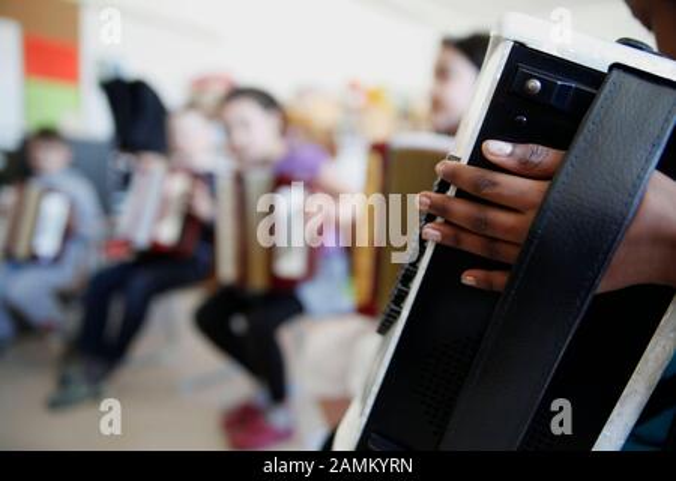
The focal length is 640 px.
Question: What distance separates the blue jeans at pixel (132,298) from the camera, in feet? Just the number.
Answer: 7.2

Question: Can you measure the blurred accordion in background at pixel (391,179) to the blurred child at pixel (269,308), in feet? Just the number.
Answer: 2.3

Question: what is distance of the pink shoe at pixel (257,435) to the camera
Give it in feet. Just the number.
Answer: 6.3

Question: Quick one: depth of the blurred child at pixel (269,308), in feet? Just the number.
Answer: 6.5

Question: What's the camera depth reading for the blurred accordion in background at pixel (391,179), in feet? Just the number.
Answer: 4.9

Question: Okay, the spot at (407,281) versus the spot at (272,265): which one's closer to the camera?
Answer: spot at (407,281)

